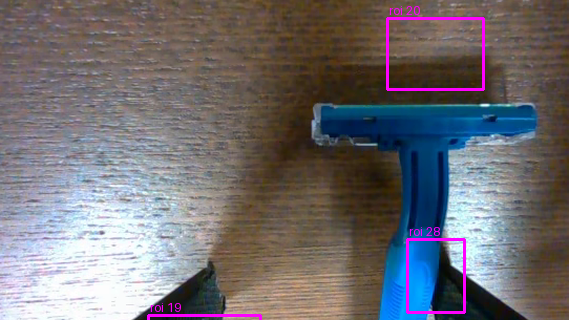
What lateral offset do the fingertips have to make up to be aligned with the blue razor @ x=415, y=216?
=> right 1.8 centimeters
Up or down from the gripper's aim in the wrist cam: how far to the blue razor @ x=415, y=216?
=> up 3.3 centimeters
